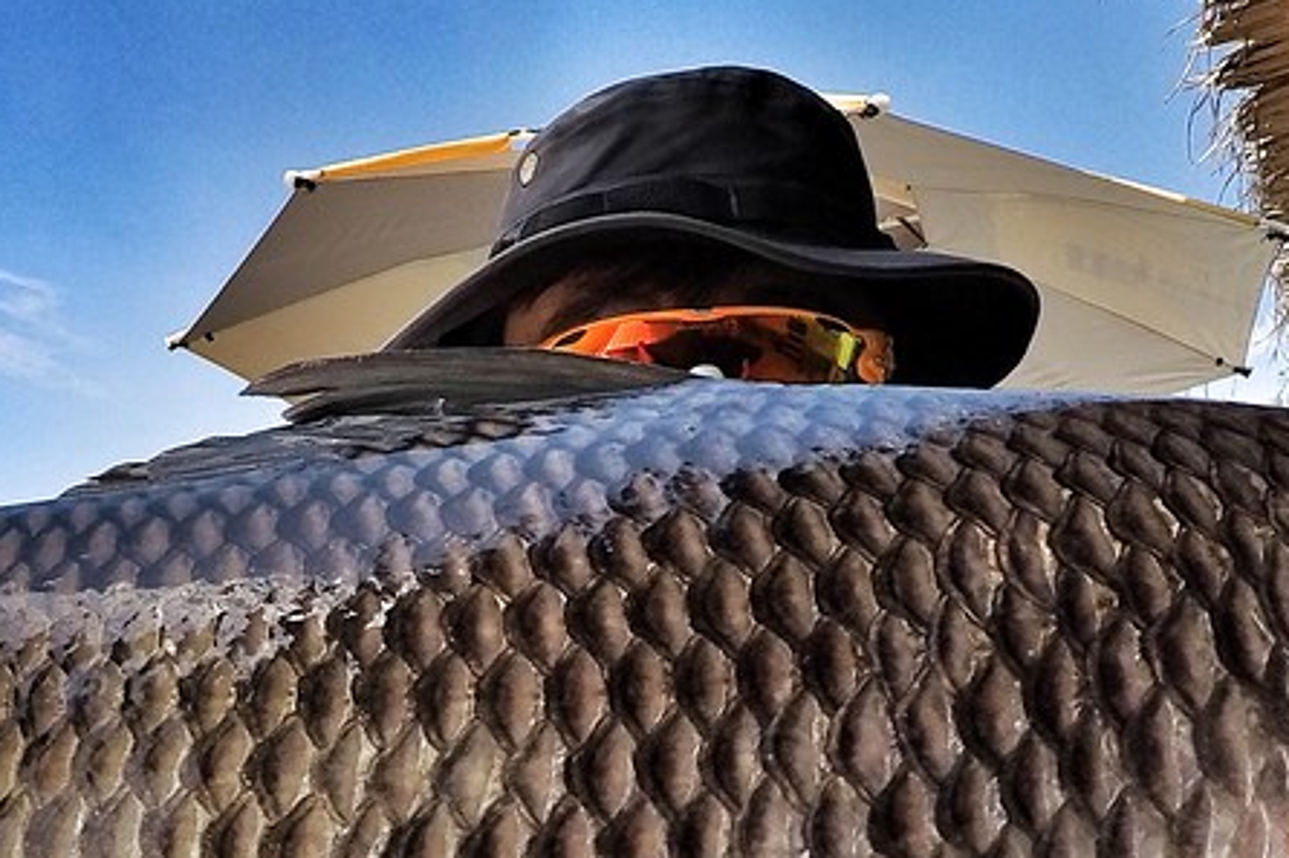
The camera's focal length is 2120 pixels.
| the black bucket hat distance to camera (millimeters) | 1025 |
